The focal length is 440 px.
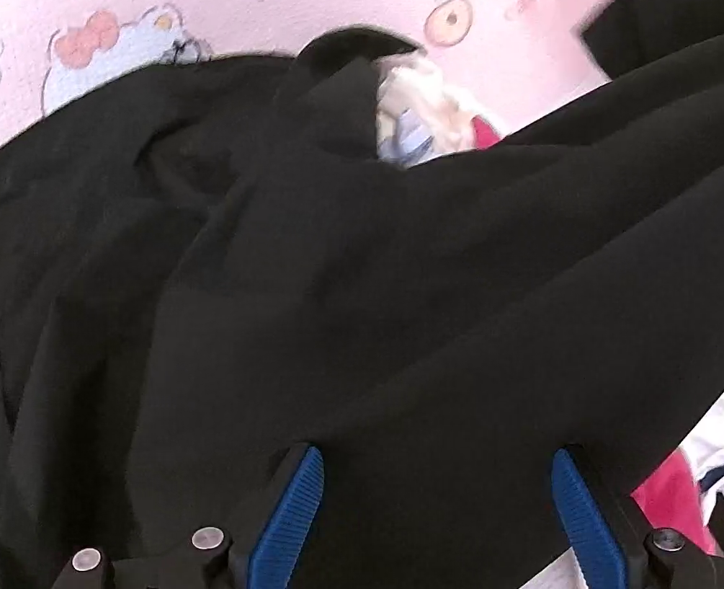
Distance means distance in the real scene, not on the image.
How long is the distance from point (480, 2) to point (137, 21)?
40.9 centimetres

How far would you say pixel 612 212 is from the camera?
0.100 meters

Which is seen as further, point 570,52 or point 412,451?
point 570,52

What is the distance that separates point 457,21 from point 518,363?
21.02 inches

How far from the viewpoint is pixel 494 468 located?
108 millimetres

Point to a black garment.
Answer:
[441, 272]

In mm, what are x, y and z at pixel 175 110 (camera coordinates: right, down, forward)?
(-169, -161, 342)

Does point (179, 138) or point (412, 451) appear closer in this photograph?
point (412, 451)

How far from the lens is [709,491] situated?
0.256 m

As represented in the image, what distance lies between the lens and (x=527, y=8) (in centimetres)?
44.2

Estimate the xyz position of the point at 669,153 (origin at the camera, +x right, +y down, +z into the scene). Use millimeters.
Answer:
(81, -41, 95)

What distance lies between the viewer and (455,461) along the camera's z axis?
0.111m

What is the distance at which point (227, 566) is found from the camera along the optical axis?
0.228 feet

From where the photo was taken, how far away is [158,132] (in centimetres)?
33.3

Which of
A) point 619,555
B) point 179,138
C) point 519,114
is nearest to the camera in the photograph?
point 619,555

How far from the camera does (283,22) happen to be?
436 mm

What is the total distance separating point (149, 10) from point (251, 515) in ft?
1.603

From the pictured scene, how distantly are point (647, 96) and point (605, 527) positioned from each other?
0.118 meters
